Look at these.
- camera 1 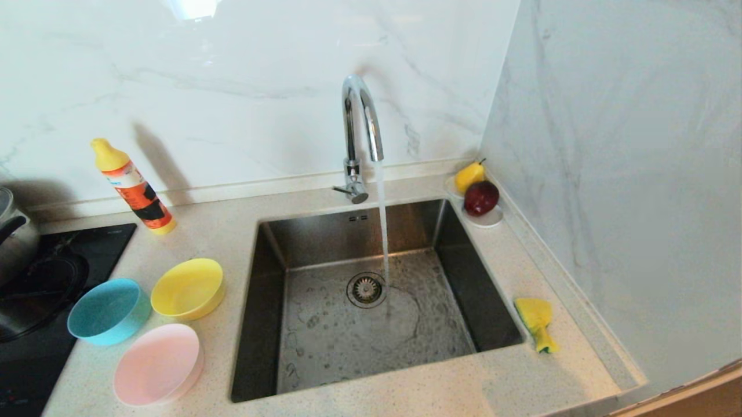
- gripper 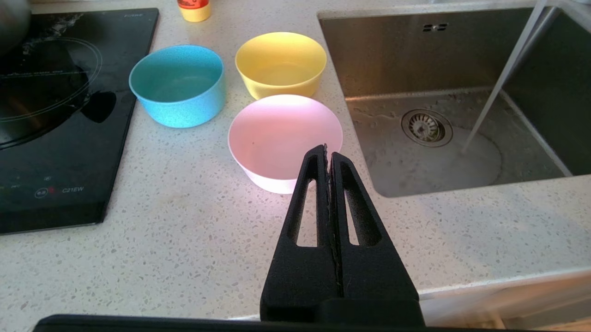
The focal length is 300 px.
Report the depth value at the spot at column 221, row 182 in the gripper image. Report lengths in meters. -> The spot at column 221, row 182 in the gripper image appears at a camera distance of 0.342 m.
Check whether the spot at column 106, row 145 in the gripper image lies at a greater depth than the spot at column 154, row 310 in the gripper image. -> Yes
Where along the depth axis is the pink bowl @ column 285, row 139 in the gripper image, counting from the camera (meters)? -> The distance from the camera to the pink bowl @ column 285, row 139 in the gripper image is 0.372 m.
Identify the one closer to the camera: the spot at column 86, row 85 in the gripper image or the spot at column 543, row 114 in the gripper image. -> Measured from the camera, the closer of the spot at column 86, row 85 in the gripper image and the spot at column 543, row 114 in the gripper image is the spot at column 86, row 85 in the gripper image.
